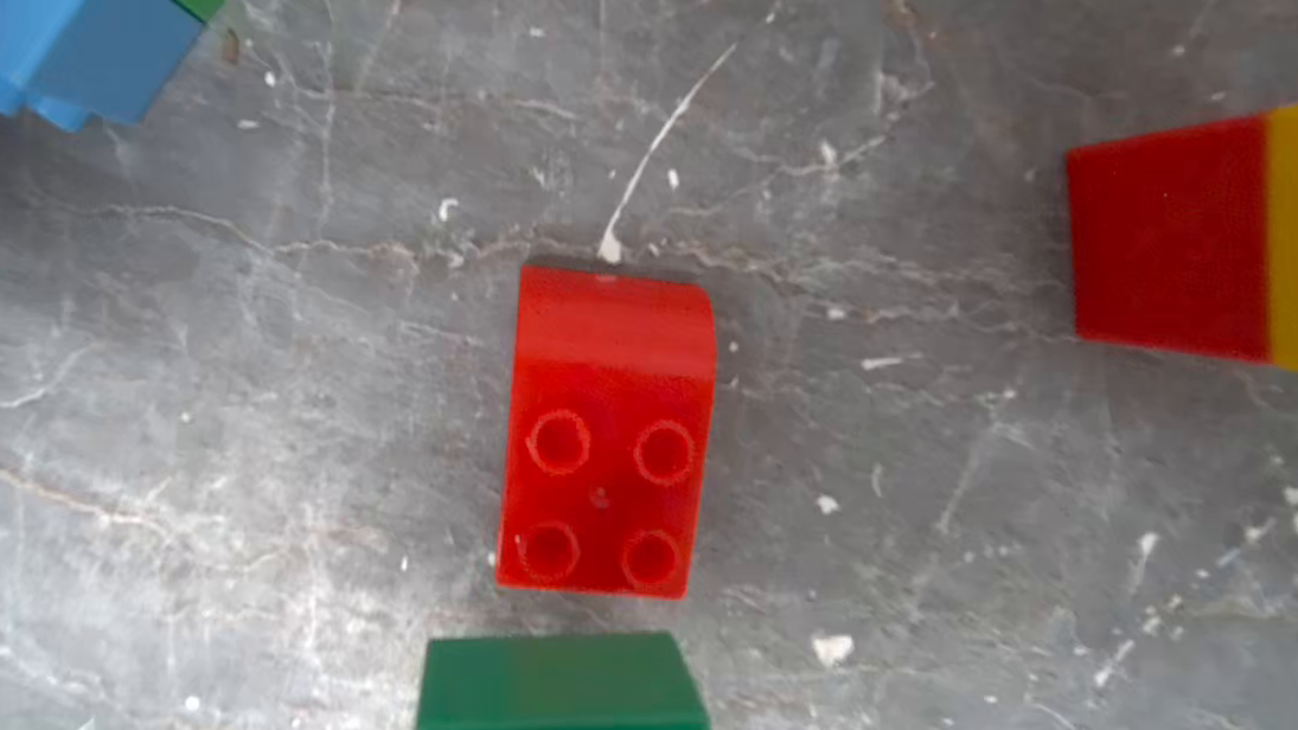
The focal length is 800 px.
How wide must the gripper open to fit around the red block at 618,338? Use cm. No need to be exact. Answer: 3 cm
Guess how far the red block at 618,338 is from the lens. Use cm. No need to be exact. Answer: 12 cm
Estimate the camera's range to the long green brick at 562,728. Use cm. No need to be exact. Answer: 8 cm
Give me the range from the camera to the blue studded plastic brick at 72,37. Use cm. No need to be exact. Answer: 10 cm
